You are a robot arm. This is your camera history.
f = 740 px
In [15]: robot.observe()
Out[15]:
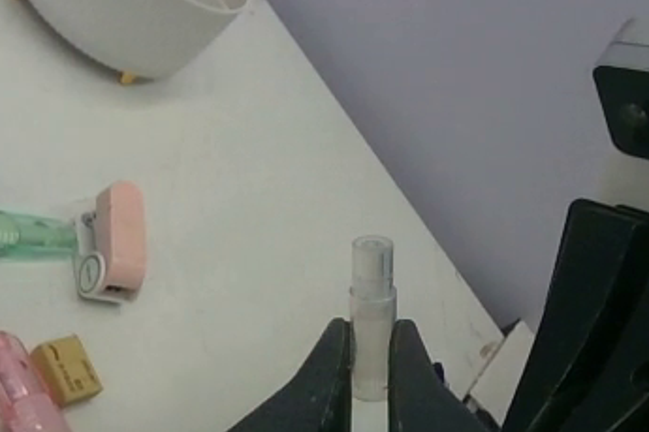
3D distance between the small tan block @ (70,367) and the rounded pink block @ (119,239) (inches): 3.0
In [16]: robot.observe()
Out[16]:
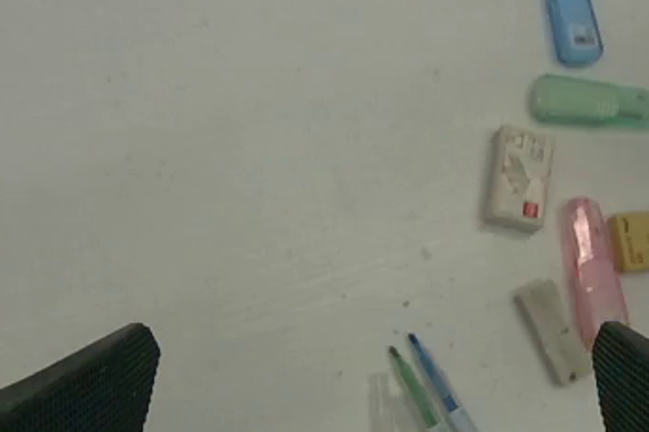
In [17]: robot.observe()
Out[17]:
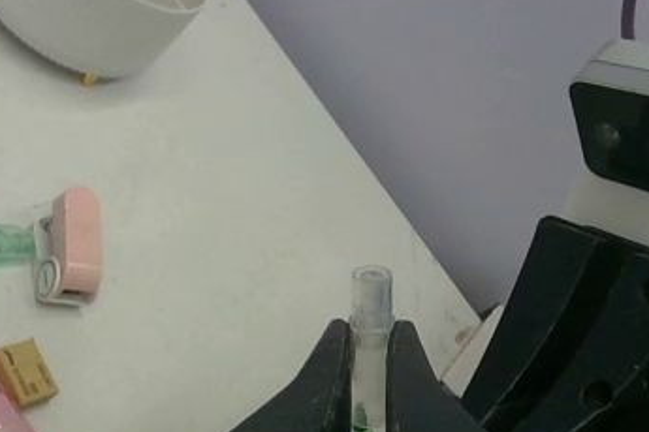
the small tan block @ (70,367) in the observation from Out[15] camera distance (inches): 14.2
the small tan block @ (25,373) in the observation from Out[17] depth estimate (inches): 14.6
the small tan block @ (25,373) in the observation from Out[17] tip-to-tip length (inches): 1.3
